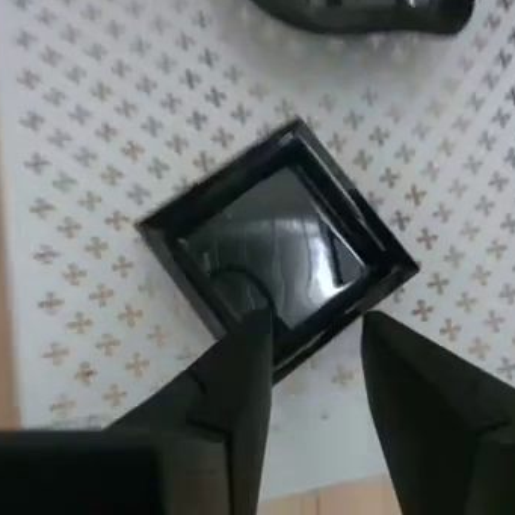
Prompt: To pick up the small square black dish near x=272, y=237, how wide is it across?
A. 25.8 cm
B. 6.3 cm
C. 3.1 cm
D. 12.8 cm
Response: B. 6.3 cm

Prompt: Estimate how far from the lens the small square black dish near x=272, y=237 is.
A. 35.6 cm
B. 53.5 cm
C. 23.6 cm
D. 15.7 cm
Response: D. 15.7 cm

